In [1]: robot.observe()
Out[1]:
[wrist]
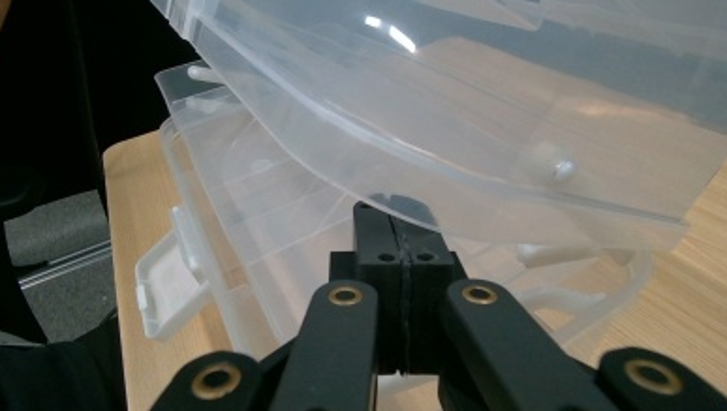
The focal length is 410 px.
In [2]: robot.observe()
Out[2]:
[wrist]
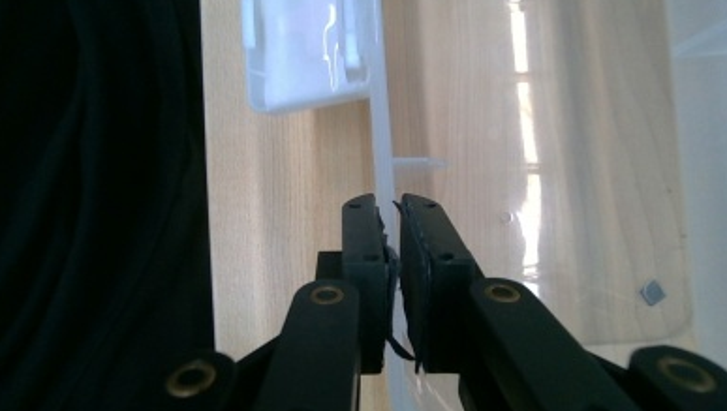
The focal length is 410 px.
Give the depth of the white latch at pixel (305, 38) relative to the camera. 14.6 centimetres
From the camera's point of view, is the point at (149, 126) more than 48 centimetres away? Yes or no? no
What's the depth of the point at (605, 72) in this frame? 22.5 centimetres
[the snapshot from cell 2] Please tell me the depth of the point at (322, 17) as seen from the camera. 14.5 centimetres
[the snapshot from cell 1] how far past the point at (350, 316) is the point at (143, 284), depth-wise 18.4 centimetres
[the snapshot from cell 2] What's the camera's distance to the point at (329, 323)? 6.0 centimetres
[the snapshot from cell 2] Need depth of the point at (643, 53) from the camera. 22.6 centimetres
